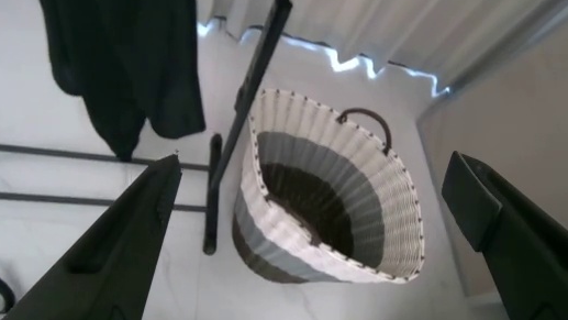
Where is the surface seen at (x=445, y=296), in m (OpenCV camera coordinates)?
(0.584, 0.493, 1.260)

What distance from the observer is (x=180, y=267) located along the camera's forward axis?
1.012m

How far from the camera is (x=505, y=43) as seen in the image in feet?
4.905

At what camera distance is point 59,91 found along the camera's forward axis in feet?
3.678

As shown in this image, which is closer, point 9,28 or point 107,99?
point 107,99

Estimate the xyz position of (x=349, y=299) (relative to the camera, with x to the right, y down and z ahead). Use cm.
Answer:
(21.4, 45.2, 113.5)

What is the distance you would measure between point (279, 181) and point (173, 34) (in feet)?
2.574

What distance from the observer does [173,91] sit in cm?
41.9

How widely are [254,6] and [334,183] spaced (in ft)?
2.551

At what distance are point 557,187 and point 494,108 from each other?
1.194 ft

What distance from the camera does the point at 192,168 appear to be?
115.4cm

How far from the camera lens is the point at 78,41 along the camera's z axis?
0.524 metres

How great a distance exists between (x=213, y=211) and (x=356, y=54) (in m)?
0.980

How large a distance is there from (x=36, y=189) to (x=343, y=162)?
0.849m

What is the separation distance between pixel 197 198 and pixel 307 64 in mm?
775

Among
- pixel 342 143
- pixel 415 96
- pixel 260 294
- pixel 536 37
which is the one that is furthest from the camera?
pixel 415 96

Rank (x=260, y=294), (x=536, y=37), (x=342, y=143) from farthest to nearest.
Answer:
(x=536, y=37)
(x=260, y=294)
(x=342, y=143)

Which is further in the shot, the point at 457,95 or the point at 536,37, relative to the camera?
the point at 457,95

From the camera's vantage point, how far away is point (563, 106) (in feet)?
3.590

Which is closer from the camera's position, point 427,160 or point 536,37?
point 536,37

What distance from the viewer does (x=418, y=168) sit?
150.0 centimetres

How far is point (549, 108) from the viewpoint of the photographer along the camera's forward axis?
3.695 feet

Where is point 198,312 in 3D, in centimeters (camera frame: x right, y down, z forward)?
(-23.8, 42.5, 97.4)
